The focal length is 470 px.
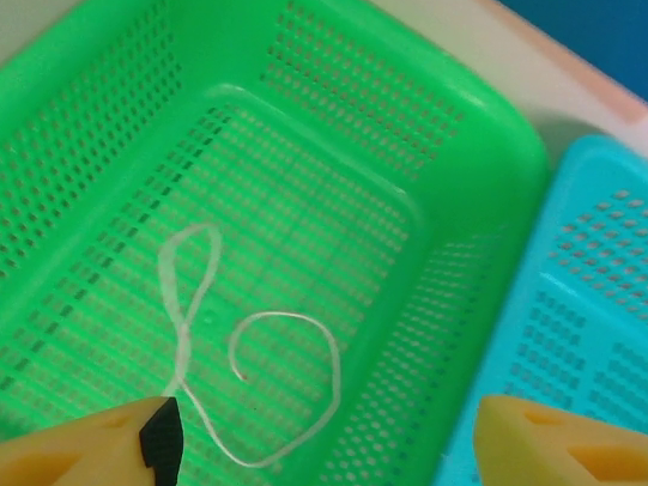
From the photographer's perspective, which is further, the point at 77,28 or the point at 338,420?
the point at 338,420

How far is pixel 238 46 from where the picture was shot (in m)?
0.308

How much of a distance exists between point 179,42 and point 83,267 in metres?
0.146

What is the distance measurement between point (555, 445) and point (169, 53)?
286 mm

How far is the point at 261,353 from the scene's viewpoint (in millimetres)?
286

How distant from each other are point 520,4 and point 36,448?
288mm

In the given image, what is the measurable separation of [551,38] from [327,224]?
0.172m

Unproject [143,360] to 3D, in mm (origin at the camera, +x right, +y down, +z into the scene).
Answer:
(-104, 68, 268)

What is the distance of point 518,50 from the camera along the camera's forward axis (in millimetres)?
276

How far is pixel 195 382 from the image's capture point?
27.2 centimetres

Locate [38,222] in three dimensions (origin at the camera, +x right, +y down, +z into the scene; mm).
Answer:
(-154, -11, 252)

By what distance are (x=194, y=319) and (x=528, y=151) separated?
22.1 cm

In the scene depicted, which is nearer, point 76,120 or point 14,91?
point 14,91

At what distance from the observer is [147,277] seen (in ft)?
0.932

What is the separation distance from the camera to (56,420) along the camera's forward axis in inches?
9.79

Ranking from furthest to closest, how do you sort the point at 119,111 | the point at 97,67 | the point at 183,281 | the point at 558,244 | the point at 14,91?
the point at 558,244 > the point at 183,281 > the point at 119,111 > the point at 97,67 > the point at 14,91

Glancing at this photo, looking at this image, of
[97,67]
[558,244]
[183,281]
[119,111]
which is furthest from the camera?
[558,244]

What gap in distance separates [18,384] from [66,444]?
221 mm

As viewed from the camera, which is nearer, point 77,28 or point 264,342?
point 77,28

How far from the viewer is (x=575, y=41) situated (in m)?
0.256

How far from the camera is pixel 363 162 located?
0.342m

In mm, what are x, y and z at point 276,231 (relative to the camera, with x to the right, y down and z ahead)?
(-32, -7, 314)

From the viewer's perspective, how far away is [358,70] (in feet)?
0.969
